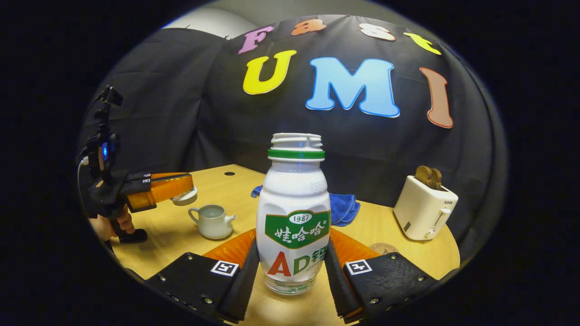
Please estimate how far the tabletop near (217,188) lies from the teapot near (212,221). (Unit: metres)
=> 0.306
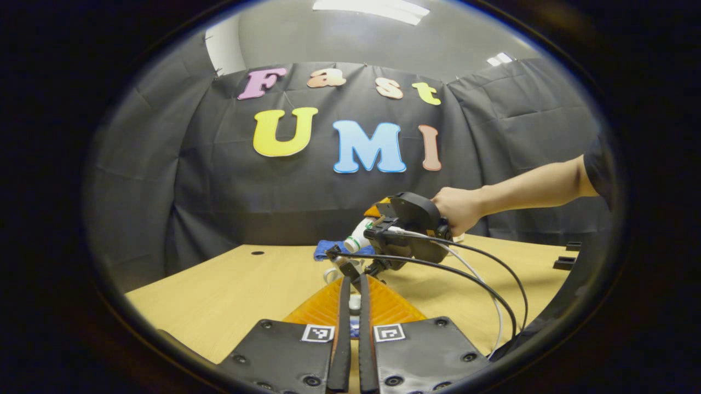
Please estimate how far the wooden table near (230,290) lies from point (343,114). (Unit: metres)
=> 1.005
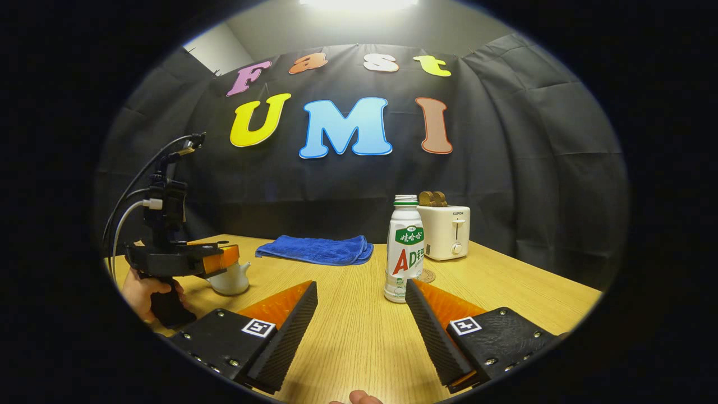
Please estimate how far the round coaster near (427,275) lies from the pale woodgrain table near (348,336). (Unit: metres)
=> 0.242
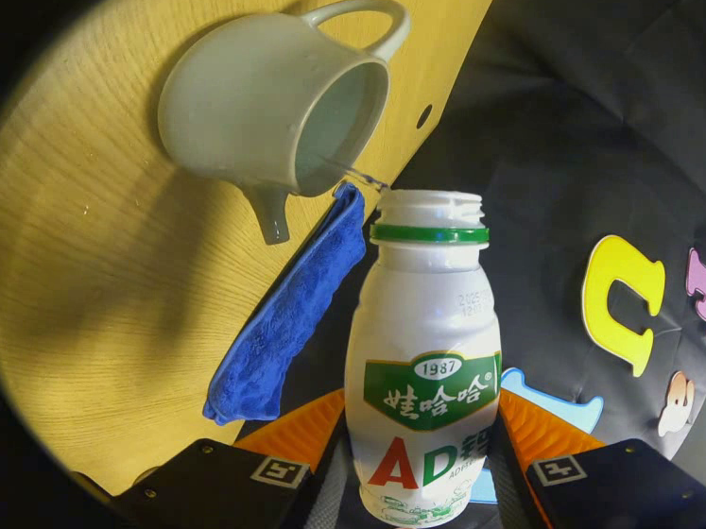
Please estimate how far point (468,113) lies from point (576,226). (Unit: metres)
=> 0.367
